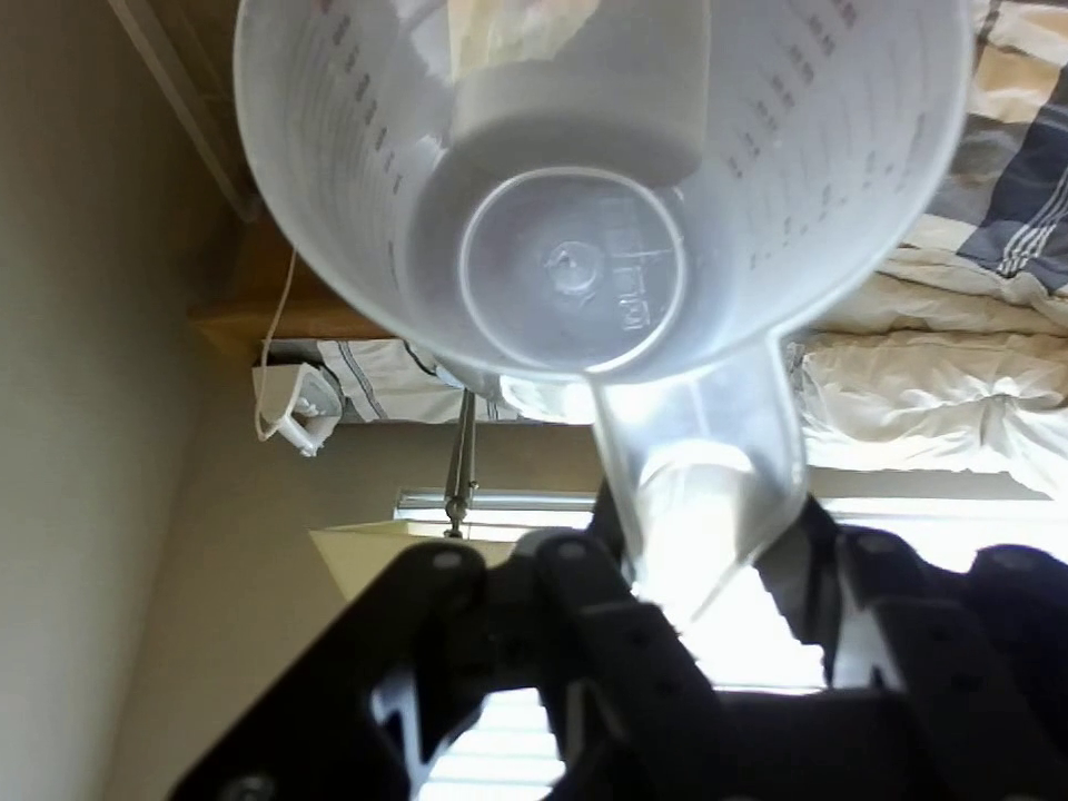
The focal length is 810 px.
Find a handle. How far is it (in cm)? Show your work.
Pixel: (698, 429)
Edges: (684, 374), (735, 572)
Span in the image = √((735 − 684)² + (572 − 374)²) = 204 px
Real span ≈ 3.7 cm
Depth = focal length × real span / span in the image = 810 × 3.7 / 204 = 14.7 cm
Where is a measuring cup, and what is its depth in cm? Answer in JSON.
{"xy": [589, 181], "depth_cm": 22.8}
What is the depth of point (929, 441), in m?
1.45
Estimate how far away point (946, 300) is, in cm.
119.7
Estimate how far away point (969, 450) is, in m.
1.50
